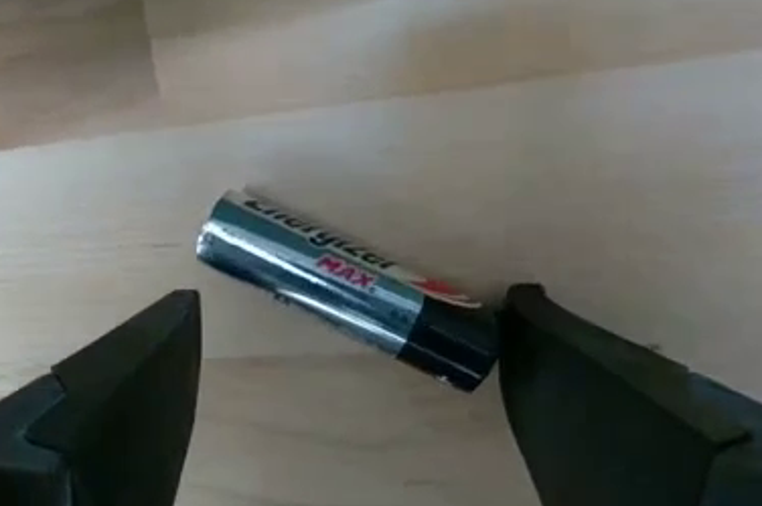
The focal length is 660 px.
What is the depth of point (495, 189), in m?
0.097
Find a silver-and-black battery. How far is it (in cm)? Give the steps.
Location: (343, 290)
Endpoints: (208, 215), (497, 357)
Size in pixels = sqrt((497 - 208)^2 + (357 - 215)^2) = 322 px
Actual size: about 4.7 cm
Depth = focal length * actual size / size in pixels = 660 * 4.7 / 322 = 9.6 cm
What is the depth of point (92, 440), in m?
0.061
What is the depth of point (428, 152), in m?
0.098
